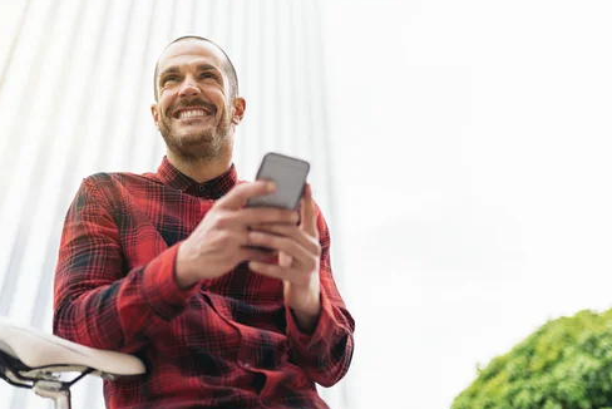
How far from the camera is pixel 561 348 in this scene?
2615mm

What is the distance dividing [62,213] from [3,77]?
51 cm

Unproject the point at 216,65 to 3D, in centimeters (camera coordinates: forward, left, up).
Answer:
(140, 18, 28)

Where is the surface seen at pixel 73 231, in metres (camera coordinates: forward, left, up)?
(1.10, 0.37, -0.04)

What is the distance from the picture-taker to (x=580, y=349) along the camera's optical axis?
2561 mm

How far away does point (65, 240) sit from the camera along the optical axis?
1.11 m

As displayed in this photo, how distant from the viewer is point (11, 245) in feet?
7.03

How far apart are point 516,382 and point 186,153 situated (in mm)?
1819

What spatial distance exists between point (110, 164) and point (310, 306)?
163cm

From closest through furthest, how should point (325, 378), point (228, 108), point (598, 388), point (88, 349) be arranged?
point (88, 349), point (325, 378), point (228, 108), point (598, 388)

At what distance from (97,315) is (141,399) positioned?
0.15m

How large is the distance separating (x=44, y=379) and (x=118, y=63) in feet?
6.45

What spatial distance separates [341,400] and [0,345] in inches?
73.9

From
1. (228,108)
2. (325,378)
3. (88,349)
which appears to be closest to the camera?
(88,349)

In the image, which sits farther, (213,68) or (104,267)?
(213,68)

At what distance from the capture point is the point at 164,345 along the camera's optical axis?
1.01 m

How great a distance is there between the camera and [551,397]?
98.4 inches

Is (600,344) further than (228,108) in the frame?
Yes

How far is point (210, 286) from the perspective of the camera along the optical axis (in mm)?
1122

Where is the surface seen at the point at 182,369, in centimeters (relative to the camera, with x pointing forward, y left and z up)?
(99, 18, -24)

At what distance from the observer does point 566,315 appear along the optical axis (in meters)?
2.77

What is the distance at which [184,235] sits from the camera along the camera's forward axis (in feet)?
3.94

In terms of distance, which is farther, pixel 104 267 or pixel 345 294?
pixel 345 294
